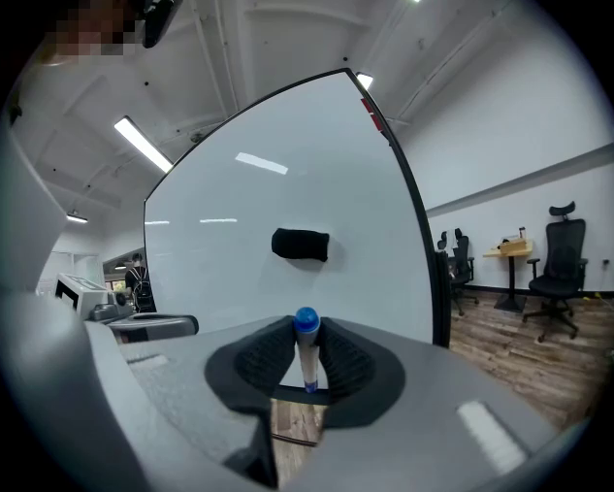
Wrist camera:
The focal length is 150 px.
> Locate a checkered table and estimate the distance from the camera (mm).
This image doesn't seem to have a checkered table in it.
